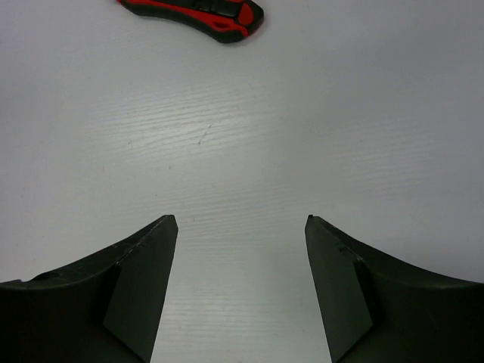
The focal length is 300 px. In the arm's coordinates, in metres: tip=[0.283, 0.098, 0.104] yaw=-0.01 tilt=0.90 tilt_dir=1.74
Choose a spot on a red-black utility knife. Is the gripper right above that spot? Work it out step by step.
Red-black utility knife: at (229, 20)
Where the gripper would land: (267, 208)
Error right in the image ≈ -0.028 m
Error up in the image ≈ 0.154 m
Image right, in the arm's axes = (cos(yaw), sin(yaw)) = (cos(-0.01), sin(-0.01)) = (1.000, -0.010)
Image up, in the arm's axes = (-sin(yaw), cos(yaw)) = (0.010, 1.000)
Move = error right × image right + error up × image up = -0.028 × (1.000, -0.010) + 0.154 × (0.010, 1.000) = (-0.026, 0.154) m
New position = tip + move = (0.283, 0.098) + (-0.026, 0.154) = (0.257, 0.252) m
Length of the move = √((-0.026)² + 0.154²) = 0.156 m
Lined up (within 0.02 m)? 0.156 ≥ 0.02, so no
